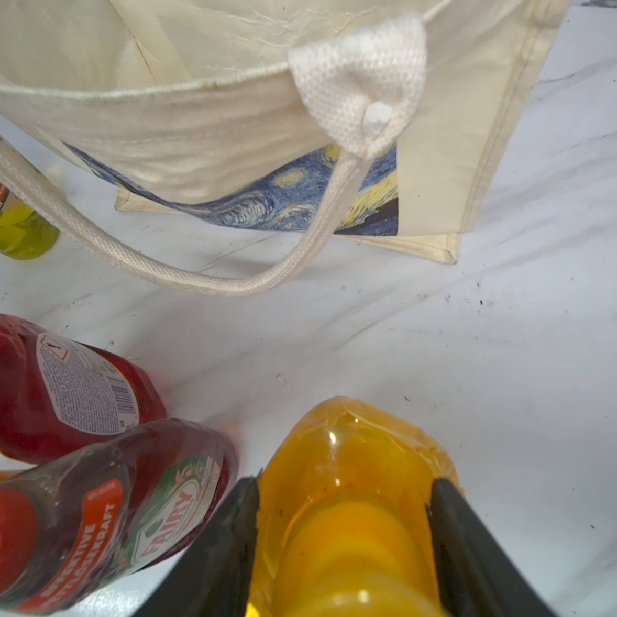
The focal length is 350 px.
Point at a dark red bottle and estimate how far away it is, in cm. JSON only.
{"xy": [20, 544], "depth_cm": 10.7}
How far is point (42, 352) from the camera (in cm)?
20.0
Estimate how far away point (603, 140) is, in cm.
41.4
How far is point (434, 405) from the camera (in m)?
0.307
